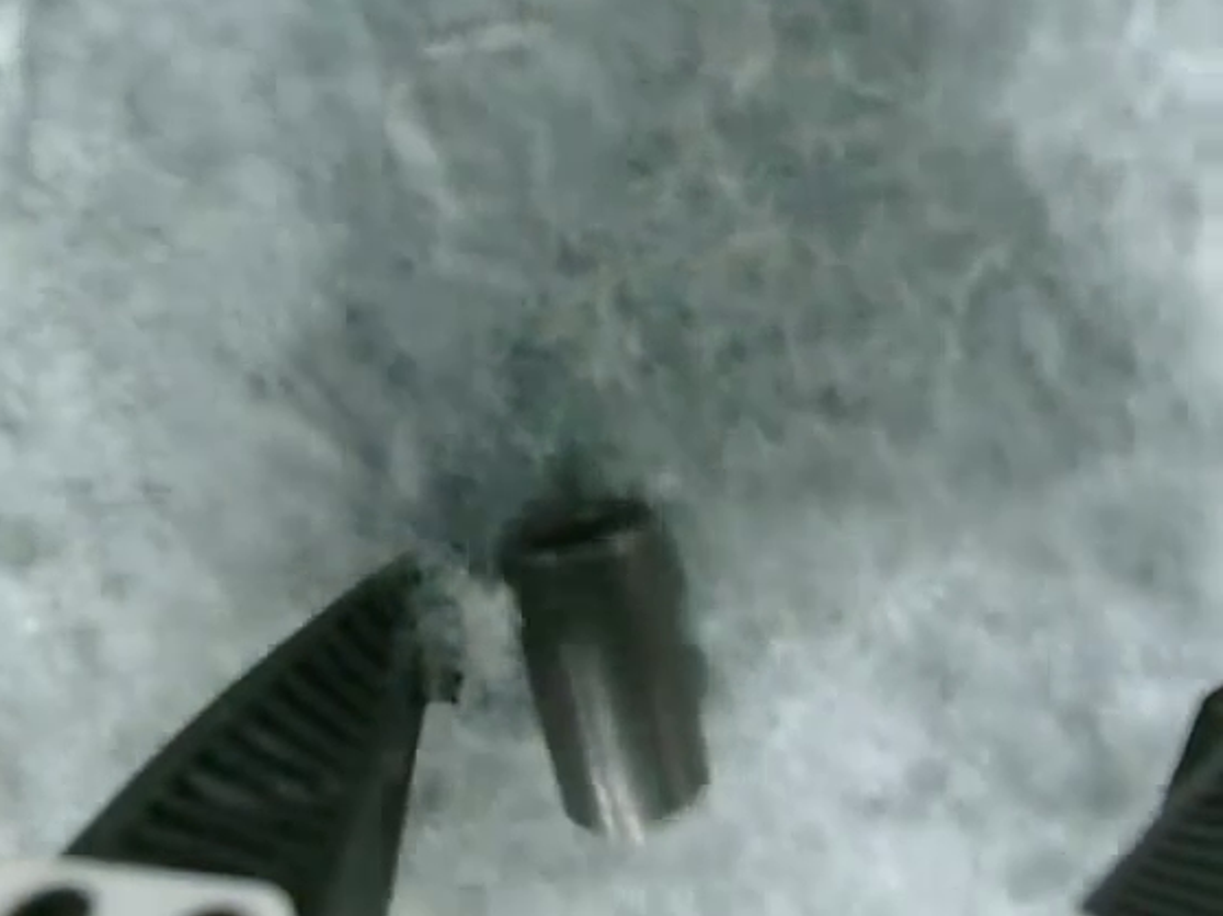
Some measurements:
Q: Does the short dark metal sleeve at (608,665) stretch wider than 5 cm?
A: no
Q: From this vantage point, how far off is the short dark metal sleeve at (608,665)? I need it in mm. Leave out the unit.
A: 119
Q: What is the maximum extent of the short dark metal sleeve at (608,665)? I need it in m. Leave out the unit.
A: 0.041
